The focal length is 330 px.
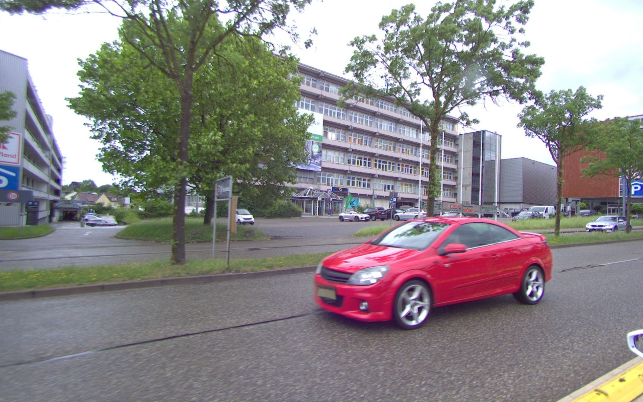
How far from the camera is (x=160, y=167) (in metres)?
14.6

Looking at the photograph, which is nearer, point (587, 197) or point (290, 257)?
point (290, 257)

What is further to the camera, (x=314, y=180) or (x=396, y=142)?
(x=396, y=142)

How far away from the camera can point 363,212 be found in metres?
39.3

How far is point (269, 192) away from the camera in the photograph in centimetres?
2007

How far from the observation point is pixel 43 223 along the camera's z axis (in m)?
25.4

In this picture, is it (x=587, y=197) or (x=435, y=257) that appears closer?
(x=435, y=257)

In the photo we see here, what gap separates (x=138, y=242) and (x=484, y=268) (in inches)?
531

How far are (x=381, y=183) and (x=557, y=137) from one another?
56.1 metres

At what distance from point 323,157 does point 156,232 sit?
49.7 metres

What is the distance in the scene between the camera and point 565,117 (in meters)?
16.1

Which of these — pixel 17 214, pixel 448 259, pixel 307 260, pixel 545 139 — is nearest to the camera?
pixel 448 259

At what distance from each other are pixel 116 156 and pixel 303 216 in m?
31.8

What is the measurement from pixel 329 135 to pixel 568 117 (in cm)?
5022

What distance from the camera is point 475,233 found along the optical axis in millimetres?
5021

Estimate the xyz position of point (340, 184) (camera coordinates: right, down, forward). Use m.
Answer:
(3.37, -3.70, 66.19)

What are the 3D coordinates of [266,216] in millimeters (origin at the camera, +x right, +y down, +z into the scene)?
(-7702, 1732, 43963)

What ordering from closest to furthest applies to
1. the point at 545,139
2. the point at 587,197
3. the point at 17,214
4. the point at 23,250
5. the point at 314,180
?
the point at 23,250 < the point at 545,139 < the point at 17,214 < the point at 314,180 < the point at 587,197

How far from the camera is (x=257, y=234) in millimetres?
16967

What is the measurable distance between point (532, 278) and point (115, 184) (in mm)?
20505

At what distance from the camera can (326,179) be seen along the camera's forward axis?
2701 inches

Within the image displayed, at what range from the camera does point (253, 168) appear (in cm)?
1769

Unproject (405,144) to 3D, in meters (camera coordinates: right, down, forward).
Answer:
(19.17, -13.43, 77.85)
